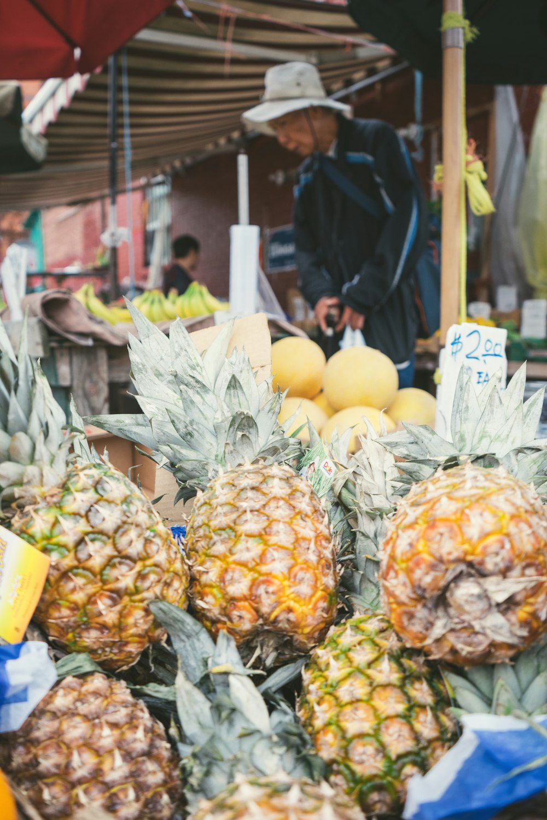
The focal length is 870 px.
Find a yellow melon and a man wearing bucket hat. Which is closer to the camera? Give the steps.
Yellow melon: pixel (360, 379), depth ≈ 183.6 cm
Man wearing bucket hat: pixel (348, 212), depth ≈ 242.5 cm
Compare the depths: 183.6 < 242.5
Closer to the camera: yellow melon
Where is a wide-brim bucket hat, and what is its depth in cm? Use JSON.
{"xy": [289, 95], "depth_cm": 234.8}
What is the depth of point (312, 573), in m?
1.18
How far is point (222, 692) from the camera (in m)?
1.08
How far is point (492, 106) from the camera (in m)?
3.51
